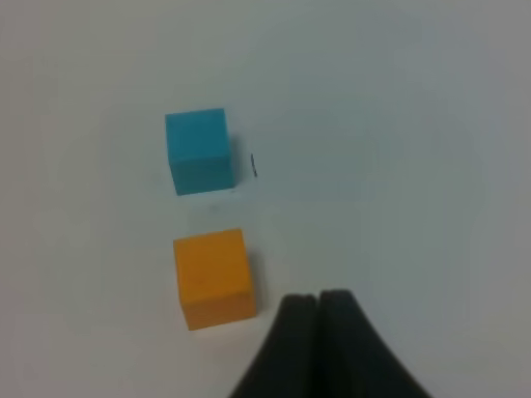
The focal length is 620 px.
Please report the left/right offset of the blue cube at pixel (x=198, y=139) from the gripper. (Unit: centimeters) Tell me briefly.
For the blue cube at pixel (x=198, y=139): 6.2 centimeters left.
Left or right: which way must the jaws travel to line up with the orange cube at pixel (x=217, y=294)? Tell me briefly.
Left, judging by the image.
